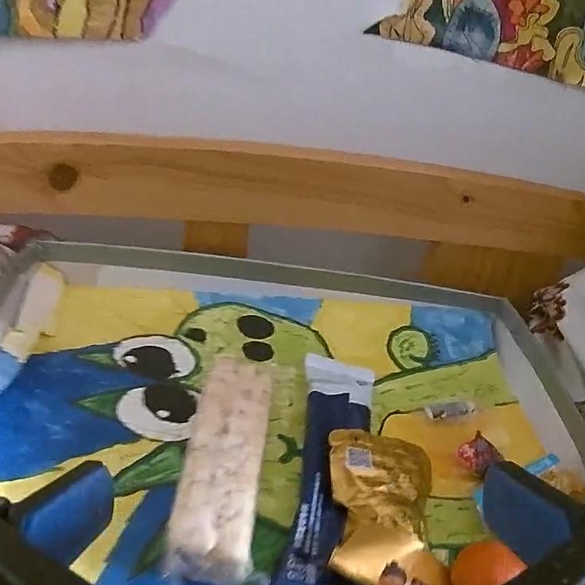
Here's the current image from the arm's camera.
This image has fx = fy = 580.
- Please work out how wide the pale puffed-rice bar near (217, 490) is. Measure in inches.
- My estimate is 1.3 in.
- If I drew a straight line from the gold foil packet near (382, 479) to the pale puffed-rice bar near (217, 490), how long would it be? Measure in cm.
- roughly 8.7 cm
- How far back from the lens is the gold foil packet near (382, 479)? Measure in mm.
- It's about 281 mm away.
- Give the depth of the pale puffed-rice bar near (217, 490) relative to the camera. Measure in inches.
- About 9.5 in.
